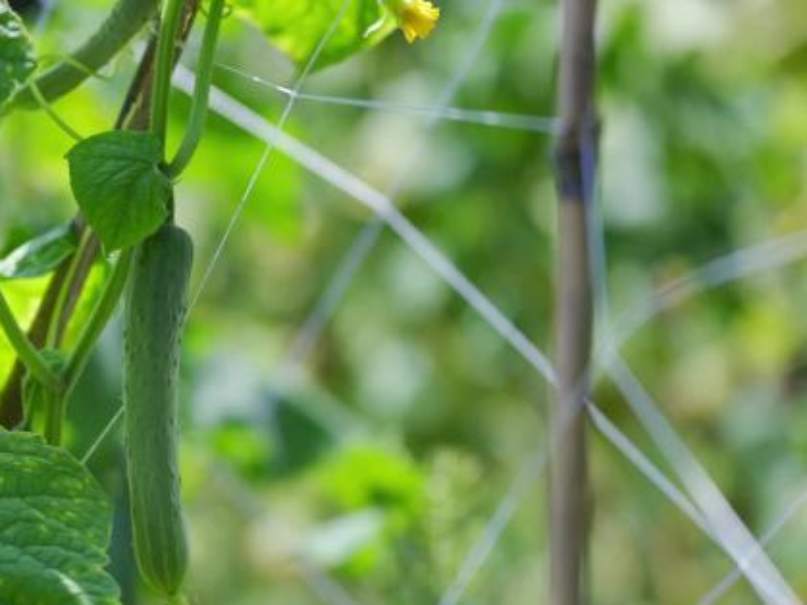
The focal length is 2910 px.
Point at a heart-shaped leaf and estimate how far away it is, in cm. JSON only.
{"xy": [120, 185], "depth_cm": 99.0}
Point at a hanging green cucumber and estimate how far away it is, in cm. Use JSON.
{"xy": [156, 413], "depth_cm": 99.5}
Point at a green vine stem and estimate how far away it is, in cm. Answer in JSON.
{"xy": [2, 307], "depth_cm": 105.5}
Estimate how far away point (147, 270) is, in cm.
101.4
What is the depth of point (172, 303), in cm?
100.4
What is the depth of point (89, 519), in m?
0.966
